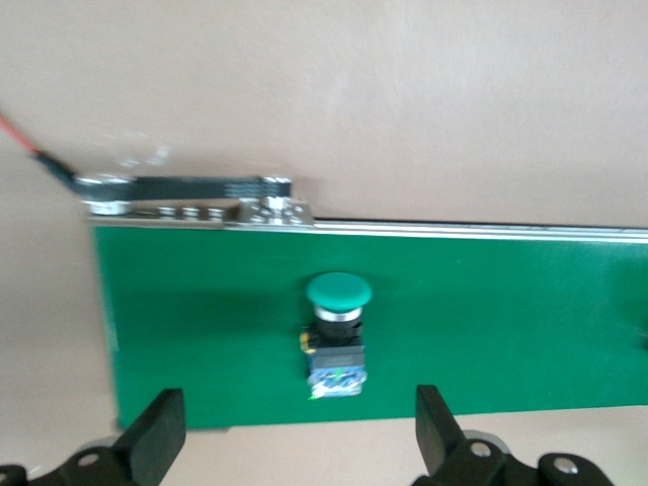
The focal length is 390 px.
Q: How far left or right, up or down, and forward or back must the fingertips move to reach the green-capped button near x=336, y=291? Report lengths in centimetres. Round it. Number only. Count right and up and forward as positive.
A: (2, 3, 8)
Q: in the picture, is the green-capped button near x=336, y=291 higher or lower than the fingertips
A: higher
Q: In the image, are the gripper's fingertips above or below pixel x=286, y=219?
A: below
